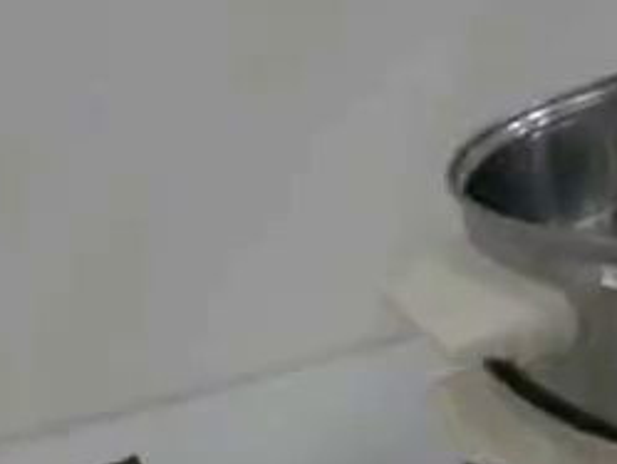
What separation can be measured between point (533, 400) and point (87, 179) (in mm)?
462

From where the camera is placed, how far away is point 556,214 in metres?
0.435

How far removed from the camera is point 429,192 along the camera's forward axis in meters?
0.685

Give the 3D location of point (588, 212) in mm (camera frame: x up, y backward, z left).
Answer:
(10, -443, -148)

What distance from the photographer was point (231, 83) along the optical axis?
0.645m

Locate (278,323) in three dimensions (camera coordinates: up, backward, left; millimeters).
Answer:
(-80, -709, 27)

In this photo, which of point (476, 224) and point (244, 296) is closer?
point (476, 224)

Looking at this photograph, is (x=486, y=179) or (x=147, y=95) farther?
(x=147, y=95)

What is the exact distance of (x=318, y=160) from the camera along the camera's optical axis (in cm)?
66.9

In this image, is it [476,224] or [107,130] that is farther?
[107,130]

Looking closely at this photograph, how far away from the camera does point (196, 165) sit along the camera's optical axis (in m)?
0.663

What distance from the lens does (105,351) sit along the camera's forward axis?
27.69 inches

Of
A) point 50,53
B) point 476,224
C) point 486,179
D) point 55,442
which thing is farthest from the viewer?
point 55,442

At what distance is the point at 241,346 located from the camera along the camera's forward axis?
2.338ft

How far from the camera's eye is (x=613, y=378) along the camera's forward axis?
257mm

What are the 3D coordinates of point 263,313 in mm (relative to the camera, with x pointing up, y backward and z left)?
(-71, -705, 40)

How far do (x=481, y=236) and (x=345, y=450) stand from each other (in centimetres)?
31.9

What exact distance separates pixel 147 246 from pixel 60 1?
204mm

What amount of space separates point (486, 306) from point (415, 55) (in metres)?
0.404

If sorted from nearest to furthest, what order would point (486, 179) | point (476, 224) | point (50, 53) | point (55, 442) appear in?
point (476, 224)
point (486, 179)
point (50, 53)
point (55, 442)

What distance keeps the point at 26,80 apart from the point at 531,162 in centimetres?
40.0

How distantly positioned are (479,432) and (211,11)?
0.422 m

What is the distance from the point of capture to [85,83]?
0.636 m
